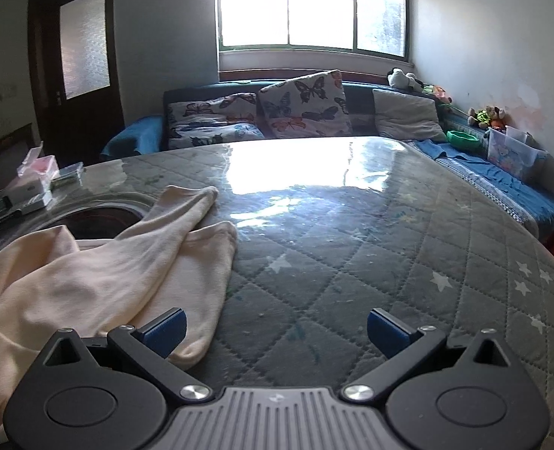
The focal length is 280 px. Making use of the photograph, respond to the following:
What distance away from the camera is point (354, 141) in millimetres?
558

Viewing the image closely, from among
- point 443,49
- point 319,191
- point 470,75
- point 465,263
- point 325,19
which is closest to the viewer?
point 465,263

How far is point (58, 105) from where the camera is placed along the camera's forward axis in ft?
5.903

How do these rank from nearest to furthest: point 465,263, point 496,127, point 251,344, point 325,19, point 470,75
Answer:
point 251,344 < point 465,263 < point 496,127 < point 470,75 < point 325,19

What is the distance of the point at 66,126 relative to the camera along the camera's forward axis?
1.911 metres

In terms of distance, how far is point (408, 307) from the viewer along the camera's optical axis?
7.38 inches

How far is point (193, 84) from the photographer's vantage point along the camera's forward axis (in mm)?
1837

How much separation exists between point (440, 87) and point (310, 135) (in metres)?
1.561

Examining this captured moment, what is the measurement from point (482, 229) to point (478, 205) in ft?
0.255

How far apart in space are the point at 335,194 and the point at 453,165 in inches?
57.48

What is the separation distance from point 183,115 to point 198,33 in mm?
686

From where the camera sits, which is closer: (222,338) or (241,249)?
(222,338)

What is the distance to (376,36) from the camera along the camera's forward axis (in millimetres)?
2452

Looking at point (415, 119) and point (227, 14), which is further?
point (227, 14)

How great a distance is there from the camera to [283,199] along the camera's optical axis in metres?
0.335

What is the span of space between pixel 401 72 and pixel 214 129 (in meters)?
1.650

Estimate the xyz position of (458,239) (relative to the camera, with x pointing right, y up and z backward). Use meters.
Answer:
(0.200, -0.013, -0.260)

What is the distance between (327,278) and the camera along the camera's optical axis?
218 mm

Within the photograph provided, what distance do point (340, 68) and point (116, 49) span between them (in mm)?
2076

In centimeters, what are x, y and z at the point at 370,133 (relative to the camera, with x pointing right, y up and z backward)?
(68.4, 68.4, -191.3)

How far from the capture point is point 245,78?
6.877 feet

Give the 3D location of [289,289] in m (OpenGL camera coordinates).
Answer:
(0.009, -0.049, -0.209)
